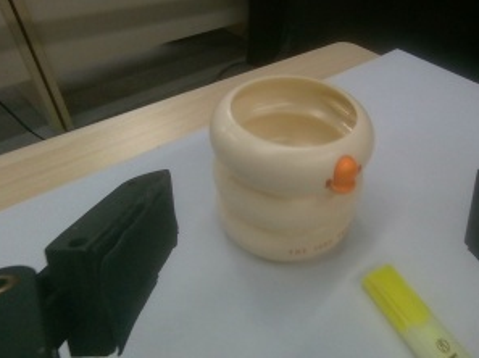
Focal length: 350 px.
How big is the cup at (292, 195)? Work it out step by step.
Actual size ≈ 12.4 cm
Endpoints: (292, 76), (292, 260)
Size in pixels = 260 - 76 = 184 px
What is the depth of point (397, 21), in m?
0.712
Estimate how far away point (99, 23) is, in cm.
126.3
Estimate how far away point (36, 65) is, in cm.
119.4
